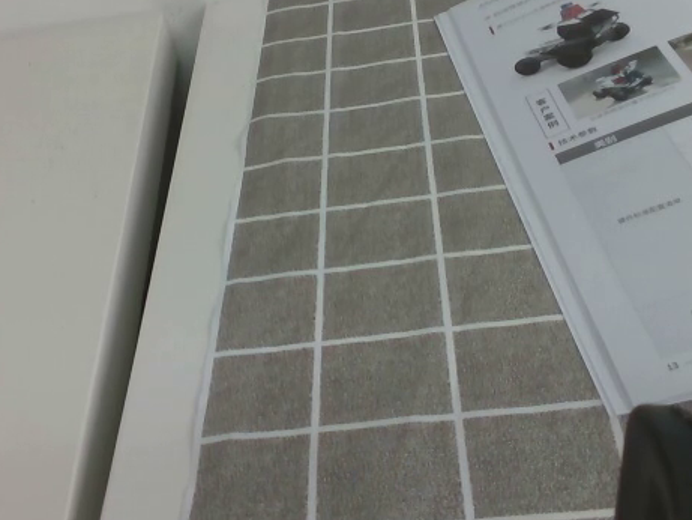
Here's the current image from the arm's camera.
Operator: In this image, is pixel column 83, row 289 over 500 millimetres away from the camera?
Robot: no
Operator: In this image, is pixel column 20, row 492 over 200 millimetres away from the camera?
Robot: yes
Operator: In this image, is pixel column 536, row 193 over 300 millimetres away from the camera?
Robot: yes
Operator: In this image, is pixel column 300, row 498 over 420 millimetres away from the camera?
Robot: no
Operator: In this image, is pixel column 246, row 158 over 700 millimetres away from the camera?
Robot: no
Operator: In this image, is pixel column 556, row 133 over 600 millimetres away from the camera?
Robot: no
